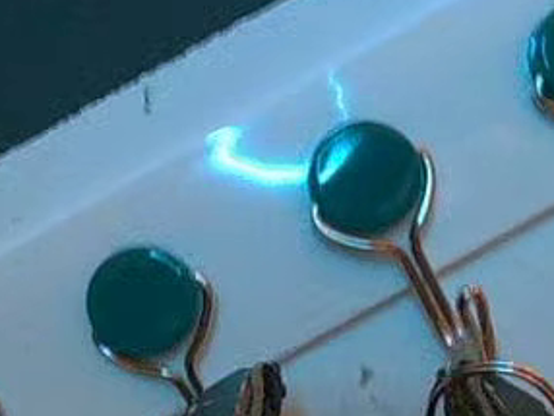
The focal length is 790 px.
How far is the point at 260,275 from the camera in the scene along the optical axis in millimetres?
138

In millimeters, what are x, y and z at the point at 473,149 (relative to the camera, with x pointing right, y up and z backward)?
(34, 10, -139)

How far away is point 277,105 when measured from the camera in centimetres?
14.2

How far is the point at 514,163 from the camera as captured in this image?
0.139 m

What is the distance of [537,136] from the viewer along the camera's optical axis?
139 millimetres

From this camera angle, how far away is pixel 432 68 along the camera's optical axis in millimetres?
141

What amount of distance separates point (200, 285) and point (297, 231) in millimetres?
19

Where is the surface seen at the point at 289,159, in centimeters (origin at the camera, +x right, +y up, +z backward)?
(0.2, 0.8, -14.0)

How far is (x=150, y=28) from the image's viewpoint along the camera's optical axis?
0.478ft

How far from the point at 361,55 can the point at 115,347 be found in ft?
0.220

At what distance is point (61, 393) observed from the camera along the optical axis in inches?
5.40

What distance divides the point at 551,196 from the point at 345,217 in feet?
0.116

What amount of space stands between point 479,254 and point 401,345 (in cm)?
2.1

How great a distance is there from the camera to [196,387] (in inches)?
5.32

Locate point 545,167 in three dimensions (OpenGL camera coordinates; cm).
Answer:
(4.6, 0.7, -13.9)

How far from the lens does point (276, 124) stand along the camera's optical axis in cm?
14.1

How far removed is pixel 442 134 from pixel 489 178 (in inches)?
0.44

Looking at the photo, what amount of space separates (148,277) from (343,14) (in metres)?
0.058
